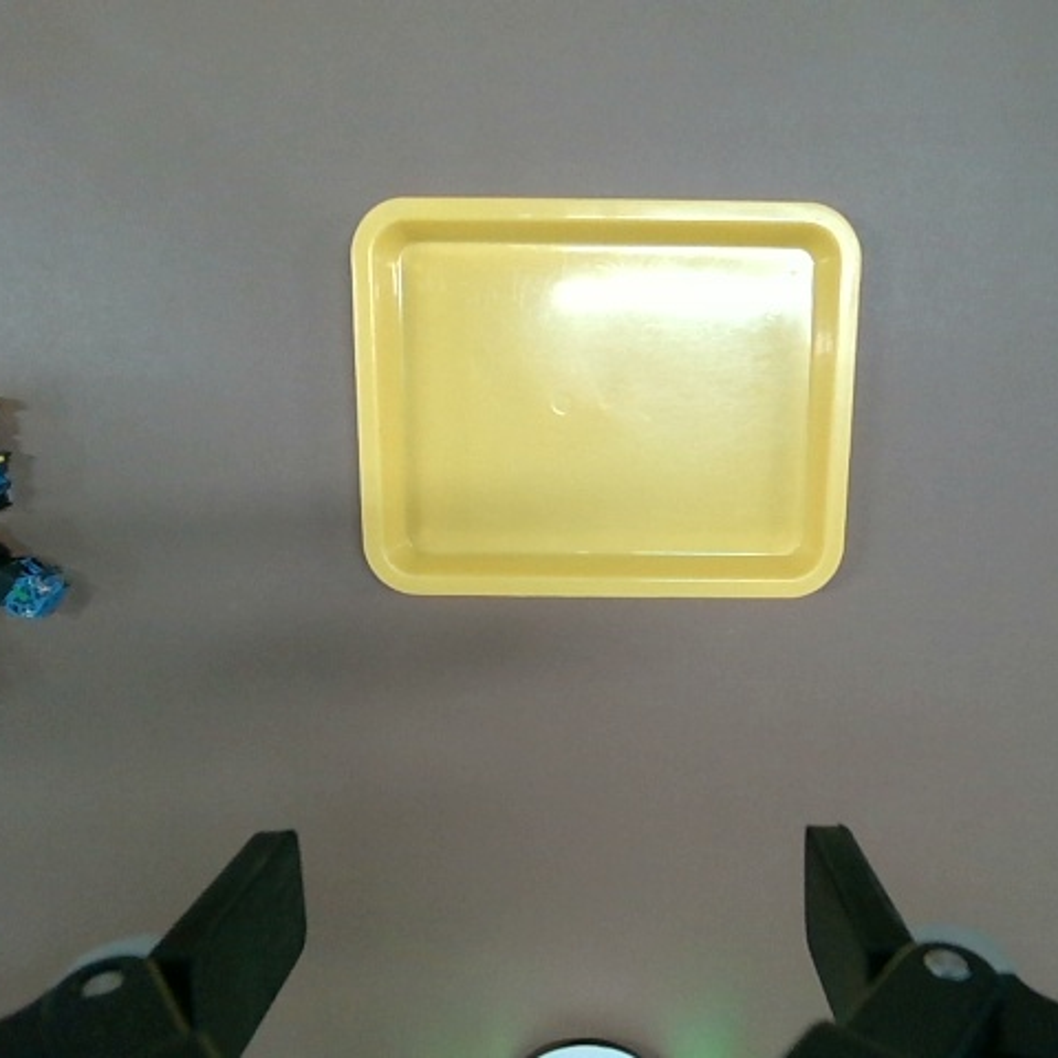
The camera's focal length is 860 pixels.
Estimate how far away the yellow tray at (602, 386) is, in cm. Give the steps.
True size ≈ 33.1 cm
Edges: (359, 395), (852, 400)
Size in the image = sqrt((852 - 359)^2 + (400 - 395)^2) = 493 px
Distance = focal length * true size / size in the image = 860 * 33.1 / 493 = 57.7 cm
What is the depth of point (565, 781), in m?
0.649
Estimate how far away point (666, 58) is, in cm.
55.7
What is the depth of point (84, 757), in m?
0.648
